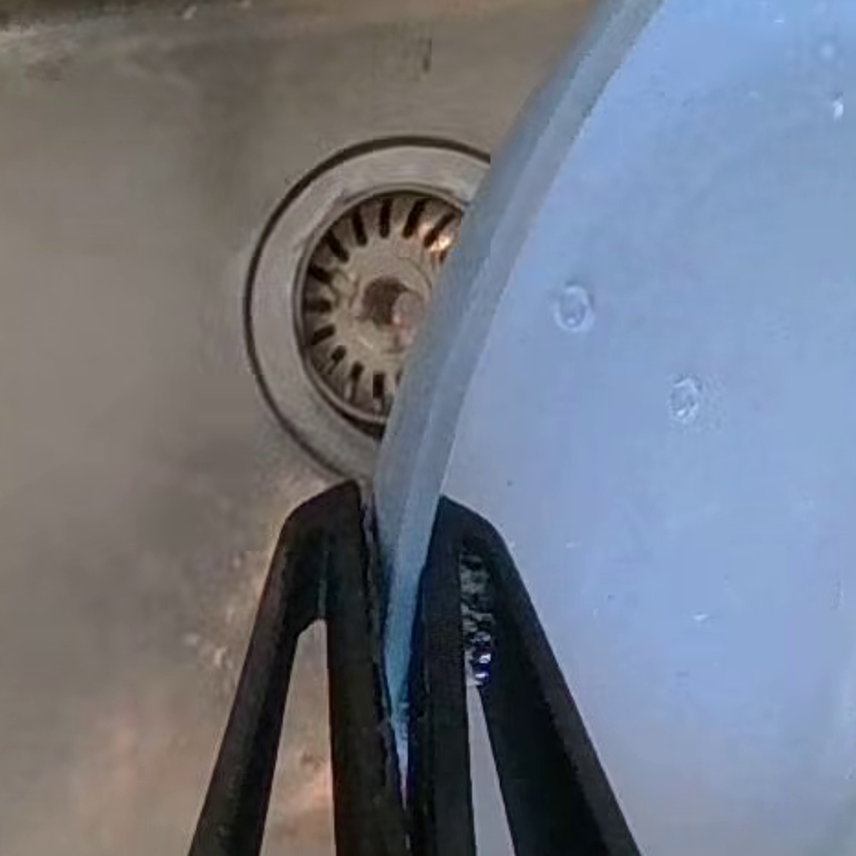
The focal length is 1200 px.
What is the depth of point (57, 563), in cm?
35.8
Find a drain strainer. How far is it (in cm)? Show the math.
Location: (366, 223)
Opposite edges: (289, 429), (396, 144)
Span in the image = √((396 − 289)² + (429 − 144)²) = 304 px
Physical span ≈ 9.8 cm
Distance = focal length × physical span / span in the image = 1200 × 9.8 / 304 = 38.7 cm
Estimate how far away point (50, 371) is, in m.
0.36
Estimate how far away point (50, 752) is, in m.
0.36
